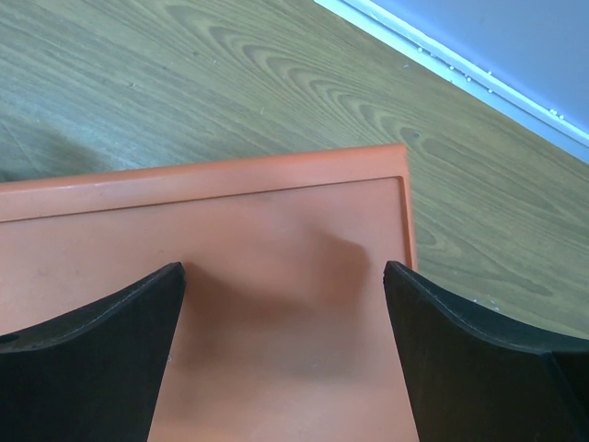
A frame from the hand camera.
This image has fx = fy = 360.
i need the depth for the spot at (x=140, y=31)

It's 278 millimeters away.

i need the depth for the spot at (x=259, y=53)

It's 293 millimeters away.

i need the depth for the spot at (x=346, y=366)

It's 166 millimeters away.

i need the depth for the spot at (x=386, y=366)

It's 169 millimeters away.

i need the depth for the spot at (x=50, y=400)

It's 69 millimeters away.

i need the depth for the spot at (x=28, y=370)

It's 63 millimeters away.

